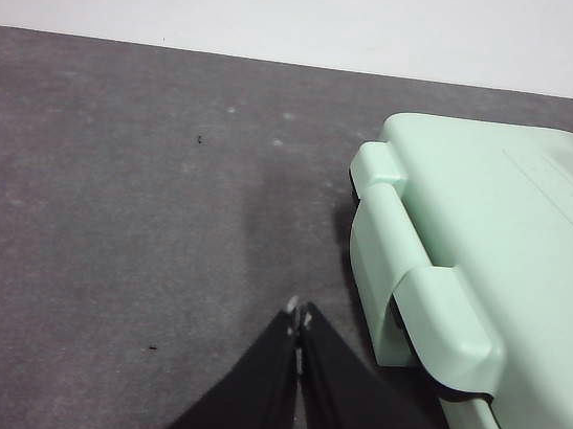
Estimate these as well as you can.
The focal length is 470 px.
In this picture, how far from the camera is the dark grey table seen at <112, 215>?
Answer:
0.337 meters
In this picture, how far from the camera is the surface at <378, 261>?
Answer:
0.243 meters
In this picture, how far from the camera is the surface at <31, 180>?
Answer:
0.357 meters
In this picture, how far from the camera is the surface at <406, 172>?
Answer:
0.283 meters
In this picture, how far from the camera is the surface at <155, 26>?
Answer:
0.642 meters
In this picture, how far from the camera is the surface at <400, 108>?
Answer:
0.601 meters
